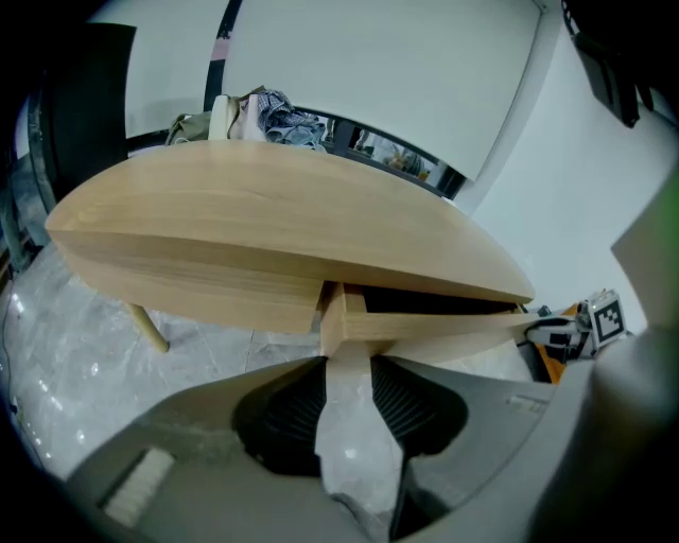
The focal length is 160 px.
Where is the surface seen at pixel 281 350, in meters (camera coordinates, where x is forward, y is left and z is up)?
(0.426, 0.180, -0.220)

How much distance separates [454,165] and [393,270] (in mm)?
1166

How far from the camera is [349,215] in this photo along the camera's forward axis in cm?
12.5

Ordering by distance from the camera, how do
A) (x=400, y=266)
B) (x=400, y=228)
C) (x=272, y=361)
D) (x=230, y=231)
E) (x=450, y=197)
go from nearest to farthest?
(x=230, y=231) → (x=400, y=266) → (x=400, y=228) → (x=272, y=361) → (x=450, y=197)

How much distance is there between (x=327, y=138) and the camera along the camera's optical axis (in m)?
0.82

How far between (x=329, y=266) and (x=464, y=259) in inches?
4.92

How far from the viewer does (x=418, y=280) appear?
0.10 metres

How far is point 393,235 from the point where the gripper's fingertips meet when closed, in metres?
0.09

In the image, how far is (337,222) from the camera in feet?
0.38

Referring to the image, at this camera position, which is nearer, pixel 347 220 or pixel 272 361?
pixel 347 220

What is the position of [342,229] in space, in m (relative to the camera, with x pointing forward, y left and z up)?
(0.109, 0.001, 0.032)

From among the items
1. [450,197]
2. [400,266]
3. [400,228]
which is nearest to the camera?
[400,266]

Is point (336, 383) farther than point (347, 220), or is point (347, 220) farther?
point (336, 383)

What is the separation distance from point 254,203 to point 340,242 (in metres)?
0.06

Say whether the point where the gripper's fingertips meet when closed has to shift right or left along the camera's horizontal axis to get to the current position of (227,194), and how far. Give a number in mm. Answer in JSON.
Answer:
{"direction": "left", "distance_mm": 93}

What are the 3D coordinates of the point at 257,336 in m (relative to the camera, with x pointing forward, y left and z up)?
(0.430, 0.258, -0.184)

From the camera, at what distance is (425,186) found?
3.369ft

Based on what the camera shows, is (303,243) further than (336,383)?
No

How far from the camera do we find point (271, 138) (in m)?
0.53

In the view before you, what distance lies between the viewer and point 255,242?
69mm

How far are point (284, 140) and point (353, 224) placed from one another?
2.558ft

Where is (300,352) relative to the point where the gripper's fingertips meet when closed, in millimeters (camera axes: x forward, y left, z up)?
(330, 134, -176)

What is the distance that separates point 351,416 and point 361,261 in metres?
0.47

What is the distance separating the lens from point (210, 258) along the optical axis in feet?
0.25

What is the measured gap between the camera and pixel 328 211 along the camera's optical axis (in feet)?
0.40

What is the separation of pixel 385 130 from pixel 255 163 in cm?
89.5

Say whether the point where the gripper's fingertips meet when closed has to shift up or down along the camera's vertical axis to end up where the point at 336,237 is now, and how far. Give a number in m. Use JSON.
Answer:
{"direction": "up", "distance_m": 0.079}
